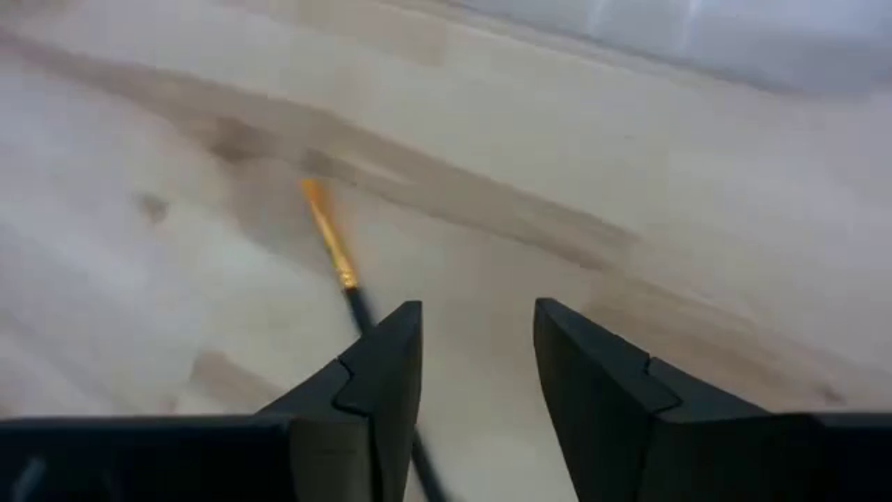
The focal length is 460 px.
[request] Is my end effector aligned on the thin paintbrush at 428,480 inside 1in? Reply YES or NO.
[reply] NO.
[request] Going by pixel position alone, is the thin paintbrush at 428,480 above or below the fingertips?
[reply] In the camera image, the thin paintbrush at 428,480 is below the fingertips.
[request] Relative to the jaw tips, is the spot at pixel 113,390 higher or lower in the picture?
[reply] The spot at pixel 113,390 is lower in the picture.
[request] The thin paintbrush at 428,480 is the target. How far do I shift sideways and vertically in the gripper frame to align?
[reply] It's 16mm left and 74mm down.
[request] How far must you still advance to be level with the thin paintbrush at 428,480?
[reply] Estimated 23mm.
